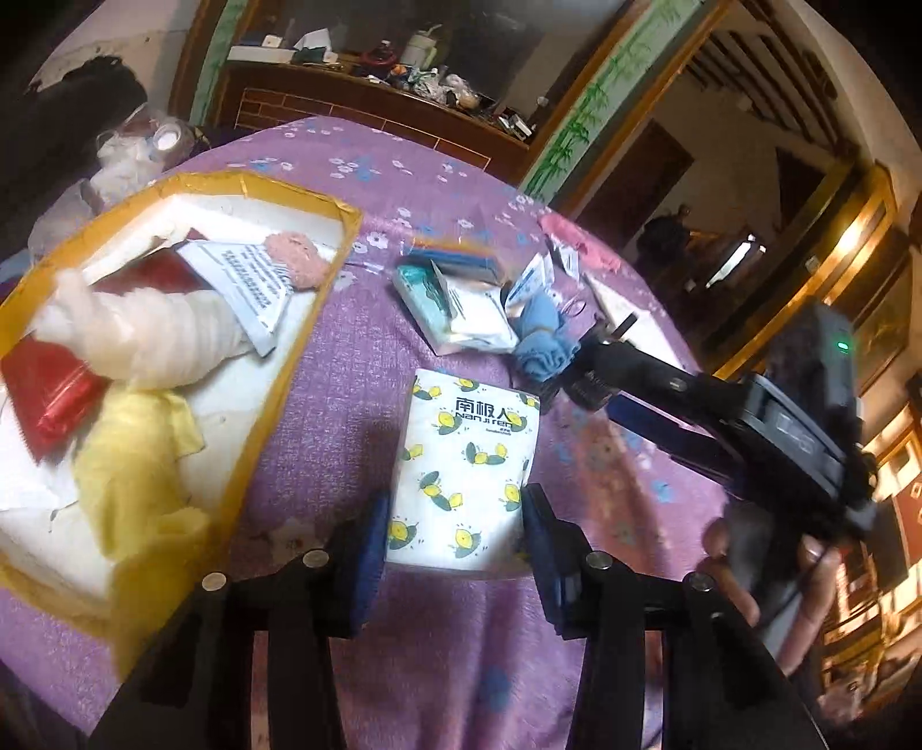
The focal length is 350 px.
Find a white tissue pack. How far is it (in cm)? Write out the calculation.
Position in the image: (467, 462)
Edges: (396, 465), (526, 482)
Size in pixels = sqrt((526 - 396)^2 + (482 - 465)^2) = 131 px
Physical size ≈ 4.4 cm
Depth = focal length * physical size / size in pixels = 350 * 4.4 / 131 = 11.8 cm
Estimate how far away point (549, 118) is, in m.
0.948
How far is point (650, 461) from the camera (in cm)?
30.1
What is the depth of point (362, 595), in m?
0.073
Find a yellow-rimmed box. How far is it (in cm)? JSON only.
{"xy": [227, 423], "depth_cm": 14.5}
